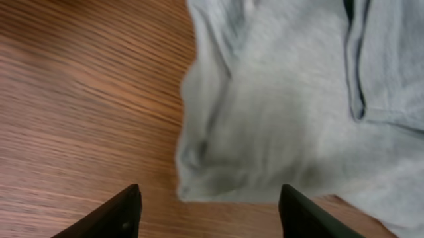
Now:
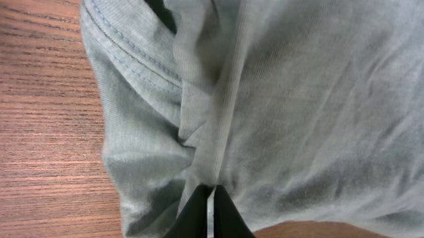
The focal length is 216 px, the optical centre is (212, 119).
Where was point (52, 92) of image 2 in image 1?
[78, 138]
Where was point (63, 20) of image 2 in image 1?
[108, 94]
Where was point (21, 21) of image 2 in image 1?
[81, 90]
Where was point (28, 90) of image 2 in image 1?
[61, 133]
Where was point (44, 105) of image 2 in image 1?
[68, 145]
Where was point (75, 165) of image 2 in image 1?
[68, 199]
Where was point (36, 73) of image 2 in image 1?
[74, 122]
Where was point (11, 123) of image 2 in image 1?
[36, 155]
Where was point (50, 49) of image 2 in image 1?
[91, 109]
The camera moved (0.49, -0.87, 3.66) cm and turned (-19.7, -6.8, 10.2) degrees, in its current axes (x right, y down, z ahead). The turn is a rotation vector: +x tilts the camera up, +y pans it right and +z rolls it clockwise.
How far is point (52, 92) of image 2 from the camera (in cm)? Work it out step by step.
Same point in image 1: (78, 138)
Lens distortion: small
Corrected for the turn = (78, 138) rotated by (19.7, 6.8, -10.2) degrees = (109, 84)
Shift in x = 109 - 52 = 57 px
Pixels from centre = 109 - 212 = -103 px
Depth = (focal length * move right - pixels from centre * move ahead) / shift = (216 * 0.49 - (-103) * 3.66) / 57 = (105.84 - (-376.98)) / 57 = 482.82 / 57 = 8.5 cm
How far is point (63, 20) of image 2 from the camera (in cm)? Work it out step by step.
Same point in image 1: (108, 94)
Lens distortion: small
Corrected for the turn = (108, 94) rotated by (19.7, 6.8, -10.2) degrees = (121, 35)
Shift in x = 121 - 63 = 58 px
Pixels from centre = 121 - 212 = -91 px
Depth = (focal length * move right - pixels from centre * move ahead) / shift = (216 * 0.49 - (-91) * 3.66) / 58 = (105.84 - (-333.06)) / 58 = 438.9 / 58 = 7.6 cm
